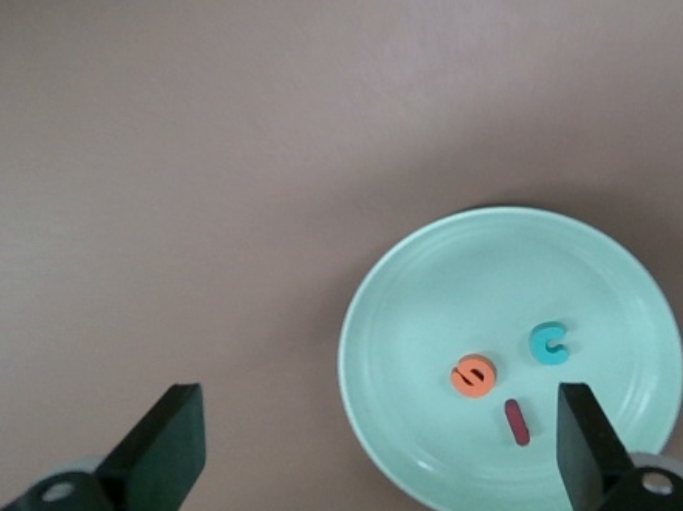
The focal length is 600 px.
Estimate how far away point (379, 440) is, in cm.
36.3
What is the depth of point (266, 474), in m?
0.40
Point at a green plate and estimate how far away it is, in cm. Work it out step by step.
Location: (416, 304)
Opposite edges: (375, 464), (640, 262)
Apparent size = √((640 - 375)² + (464 - 262)²) = 333 px
True size ≈ 19.7 cm
Depth = focal length · true size / apparent size = 600 · 19.7 / 333 = 35.5 cm
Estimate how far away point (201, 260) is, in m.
0.38
